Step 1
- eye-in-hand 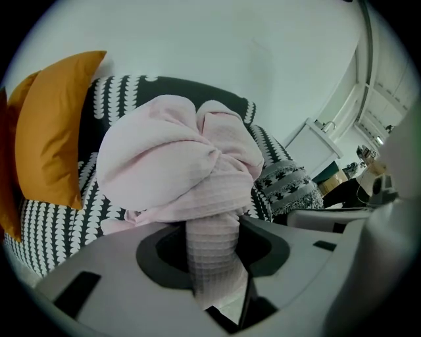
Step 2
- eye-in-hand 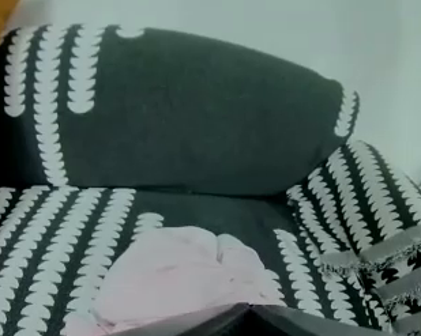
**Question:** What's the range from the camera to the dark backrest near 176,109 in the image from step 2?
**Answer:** Its depth is about 36.2 cm.

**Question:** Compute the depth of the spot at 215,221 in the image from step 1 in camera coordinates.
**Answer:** It's roughly 6.4 cm from the lens.

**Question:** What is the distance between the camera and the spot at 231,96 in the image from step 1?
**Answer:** Close to 39.9 cm.

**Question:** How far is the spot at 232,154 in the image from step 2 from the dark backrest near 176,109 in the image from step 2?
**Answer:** It comes to 13.6 cm.

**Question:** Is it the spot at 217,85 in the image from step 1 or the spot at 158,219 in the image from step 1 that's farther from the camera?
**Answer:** The more distant is the spot at 217,85 in the image from step 1.

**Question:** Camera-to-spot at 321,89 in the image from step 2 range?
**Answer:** The depth is 39.7 cm.

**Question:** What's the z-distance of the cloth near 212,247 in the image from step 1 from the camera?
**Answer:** Maybe 6.3 cm.

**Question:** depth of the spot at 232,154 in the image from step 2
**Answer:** It's about 41.2 cm away.

